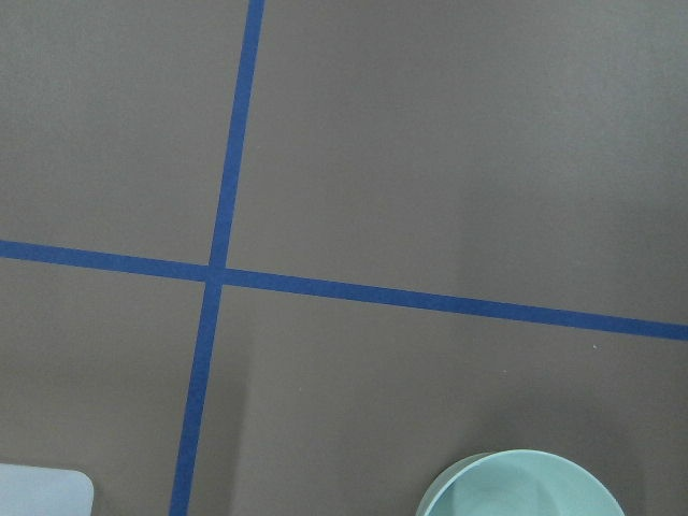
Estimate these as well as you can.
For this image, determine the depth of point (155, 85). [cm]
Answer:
Close to 31.4 cm.
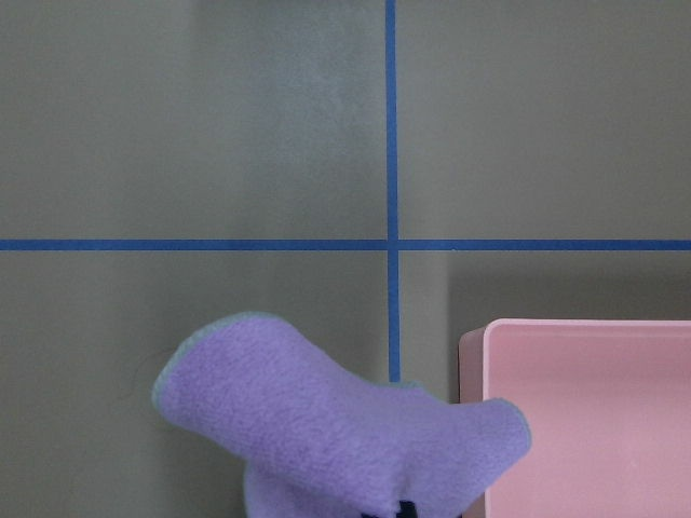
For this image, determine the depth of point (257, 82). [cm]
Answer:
Close to 48.3 cm.
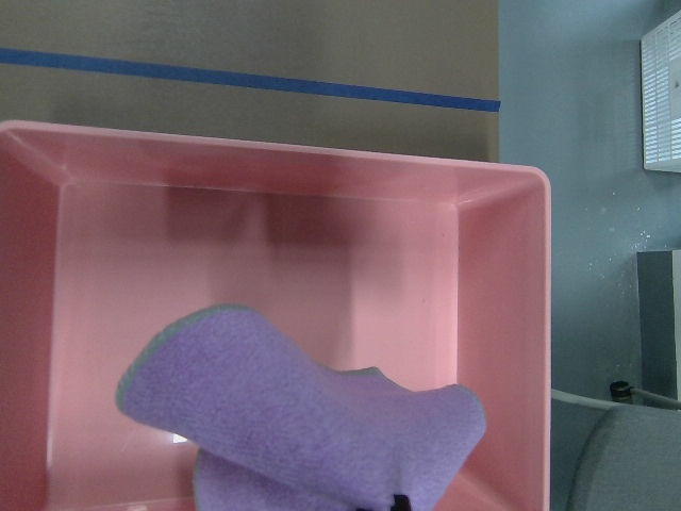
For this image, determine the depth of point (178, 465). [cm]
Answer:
Close to 34.7 cm.
